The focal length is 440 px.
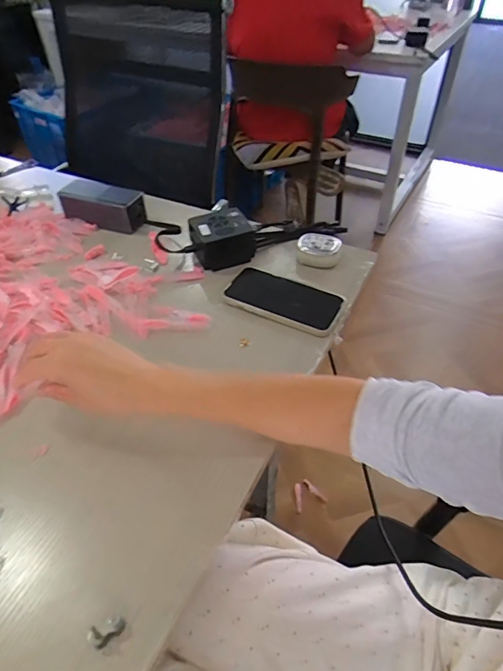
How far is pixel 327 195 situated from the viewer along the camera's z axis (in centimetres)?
189.5

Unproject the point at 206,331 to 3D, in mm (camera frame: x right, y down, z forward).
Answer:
(-53, -5, 518)

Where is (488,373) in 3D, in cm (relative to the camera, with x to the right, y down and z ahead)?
(86.9, 14.0, 161.9)

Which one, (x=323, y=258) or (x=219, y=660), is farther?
(x=323, y=258)

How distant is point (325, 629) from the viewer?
38.7cm

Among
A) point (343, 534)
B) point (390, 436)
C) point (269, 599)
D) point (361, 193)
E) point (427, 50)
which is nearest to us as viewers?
point (390, 436)

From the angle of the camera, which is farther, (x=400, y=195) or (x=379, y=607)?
(x=400, y=195)

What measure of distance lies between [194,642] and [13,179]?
0.768 m

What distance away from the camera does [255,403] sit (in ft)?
1.301

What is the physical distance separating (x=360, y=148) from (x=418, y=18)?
2.092ft

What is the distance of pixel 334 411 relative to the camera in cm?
38.2

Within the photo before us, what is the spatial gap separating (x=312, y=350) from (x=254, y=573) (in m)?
0.233

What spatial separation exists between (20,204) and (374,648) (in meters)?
0.757

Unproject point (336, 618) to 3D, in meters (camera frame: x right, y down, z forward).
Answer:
(0.076, 0.253, 0.395)

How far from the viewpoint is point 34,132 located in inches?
83.41

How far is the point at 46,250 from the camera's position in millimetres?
633

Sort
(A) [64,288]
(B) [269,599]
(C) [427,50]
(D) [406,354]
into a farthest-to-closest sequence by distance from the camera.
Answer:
(C) [427,50], (D) [406,354], (A) [64,288], (B) [269,599]

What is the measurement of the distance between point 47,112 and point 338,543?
210.9cm

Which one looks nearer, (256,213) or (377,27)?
(377,27)

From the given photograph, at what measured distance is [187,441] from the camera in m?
0.423

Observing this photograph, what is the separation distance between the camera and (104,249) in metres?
0.629

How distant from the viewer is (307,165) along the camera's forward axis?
155.6 centimetres

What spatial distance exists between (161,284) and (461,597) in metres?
0.489
